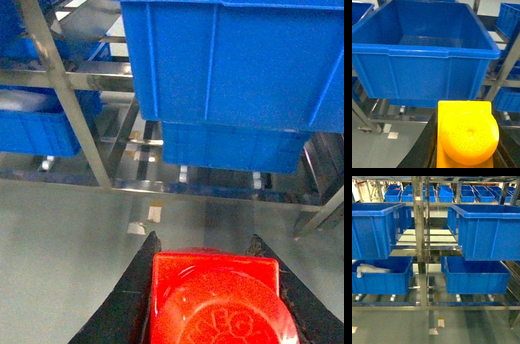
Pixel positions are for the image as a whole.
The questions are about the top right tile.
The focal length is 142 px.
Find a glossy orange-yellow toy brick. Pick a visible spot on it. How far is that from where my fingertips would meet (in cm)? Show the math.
Where the fingertips would meet: pixel (459, 119), depth ≈ 10.0 cm
Glossy orange-yellow toy brick: pixel (468, 138), depth ≈ 6.4 cm
Forward = object depth − fingertip depth = 6.4 − 10.0 = -3.6 cm
Right of the fingertips ≈ 0.1 cm
Down from the fingertips ≈ 0.1 cm
Straight-line distance = √(forward² + right² + down²) = √((-3.6)² + 0.1² + 0.1²) = 3.6 cm
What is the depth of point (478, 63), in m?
0.32
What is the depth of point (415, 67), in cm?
31.9
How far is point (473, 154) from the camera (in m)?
0.06
